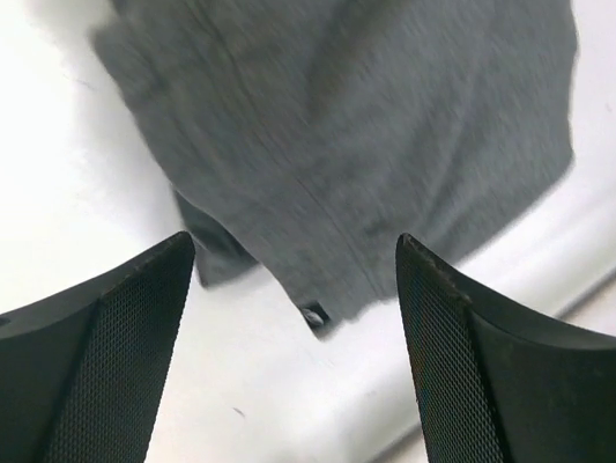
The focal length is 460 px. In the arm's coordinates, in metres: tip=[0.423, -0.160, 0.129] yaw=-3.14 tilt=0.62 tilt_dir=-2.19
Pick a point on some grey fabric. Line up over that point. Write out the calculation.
Grey fabric: pixel (344, 78)
Going straight down, the gripper lands at: (245, 178)
Error right in the picture ≈ 0.047 m
Error up in the picture ≈ 0.041 m
Picture right, in the arm's axes = (cos(yaw), sin(yaw)) = (cos(-3.14), sin(-3.14)) = (-1.000, -0.002)
Picture up, in the arm's axes = (-sin(yaw), cos(yaw)) = (0.002, -1.000)
Move = error right * picture right + error up * picture up = 0.047 * (-1.000, -0.002) + 0.041 * (0.002, -1.000) = (-0.047, -0.041) m
Goal = tip + move = (0.423, -0.160) + (-0.047, -0.041) = (0.376, -0.201) m
Length of the move = sqrt((-0.047)^2 + (-0.041)^2) = 0.062 m
Lined up already (within 0.02 m)? 0.062 >= 0.02, so no
